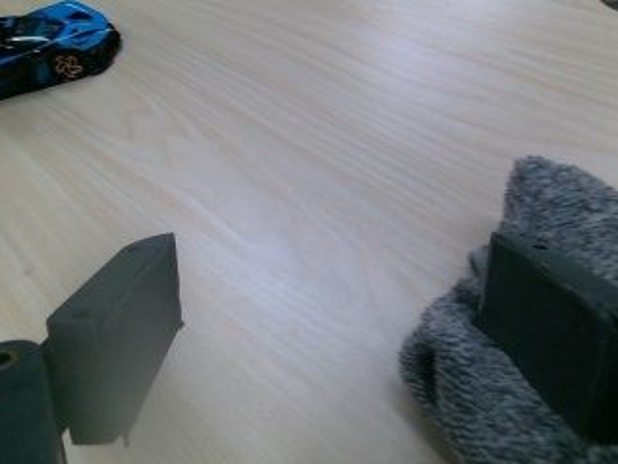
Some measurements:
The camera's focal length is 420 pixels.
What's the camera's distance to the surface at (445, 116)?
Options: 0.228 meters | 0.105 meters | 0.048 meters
0.228 meters
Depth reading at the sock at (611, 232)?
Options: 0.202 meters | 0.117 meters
0.117 meters
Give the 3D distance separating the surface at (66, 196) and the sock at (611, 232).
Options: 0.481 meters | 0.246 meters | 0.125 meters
0.246 meters
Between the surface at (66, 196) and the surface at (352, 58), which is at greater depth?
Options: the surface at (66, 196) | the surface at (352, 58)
the surface at (352, 58)
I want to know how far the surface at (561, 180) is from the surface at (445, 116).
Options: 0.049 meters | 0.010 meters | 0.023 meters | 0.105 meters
0.105 meters
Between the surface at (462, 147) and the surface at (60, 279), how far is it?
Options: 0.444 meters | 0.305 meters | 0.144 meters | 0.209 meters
0.209 meters
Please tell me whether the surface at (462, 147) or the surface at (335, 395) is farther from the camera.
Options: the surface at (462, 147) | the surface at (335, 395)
the surface at (462, 147)
